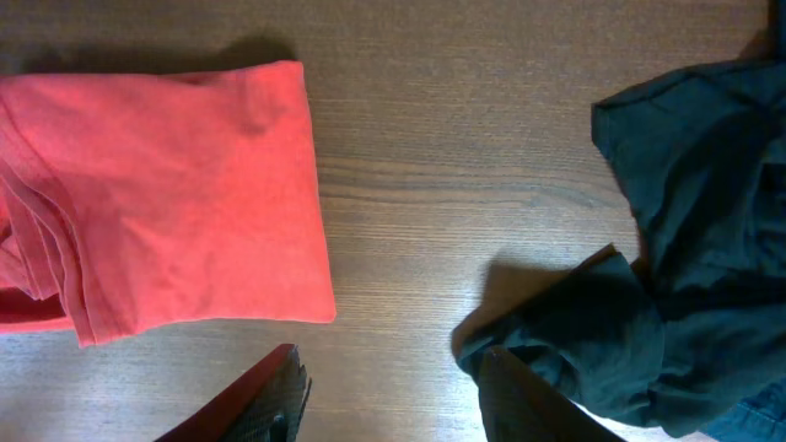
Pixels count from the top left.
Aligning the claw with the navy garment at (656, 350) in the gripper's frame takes 179 mm to the right and 119 mm down.
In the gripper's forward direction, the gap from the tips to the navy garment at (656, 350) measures 135 mm.
